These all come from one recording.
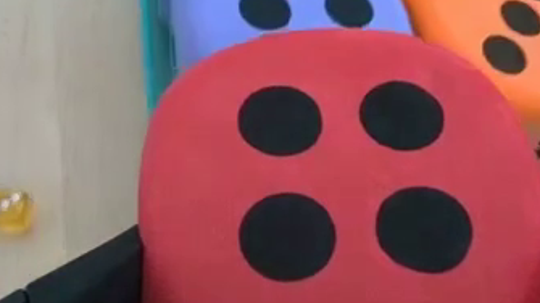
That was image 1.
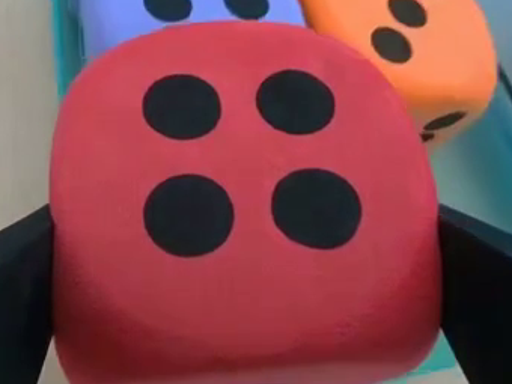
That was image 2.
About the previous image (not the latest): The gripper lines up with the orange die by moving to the right.
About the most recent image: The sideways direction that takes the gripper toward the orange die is right.
